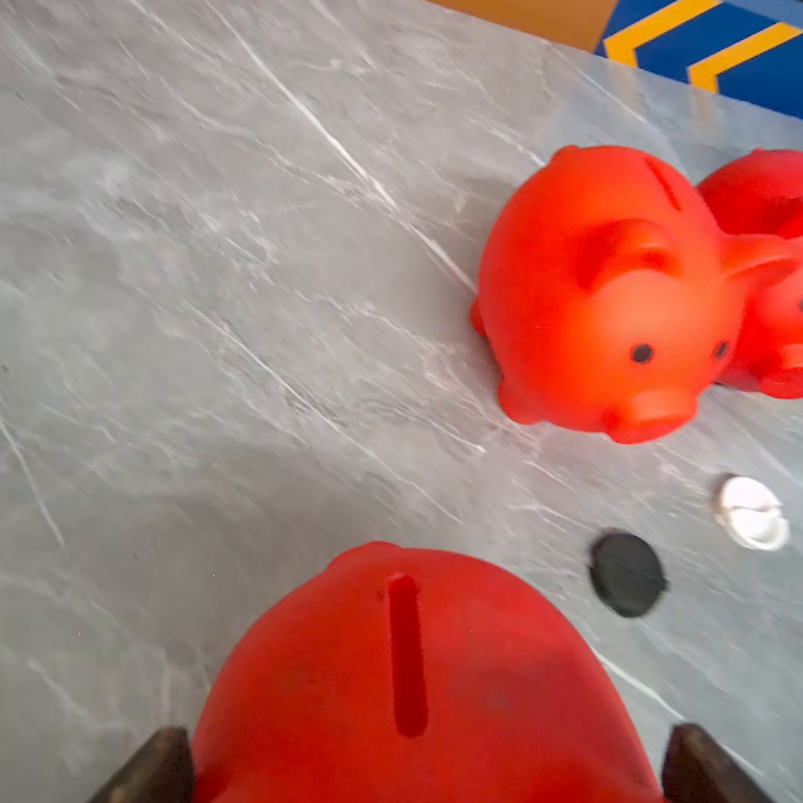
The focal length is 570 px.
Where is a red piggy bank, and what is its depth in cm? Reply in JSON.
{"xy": [617, 283], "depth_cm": 20.1}
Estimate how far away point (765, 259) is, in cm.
20.4
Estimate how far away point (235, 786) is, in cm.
8.0
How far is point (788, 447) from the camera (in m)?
0.323
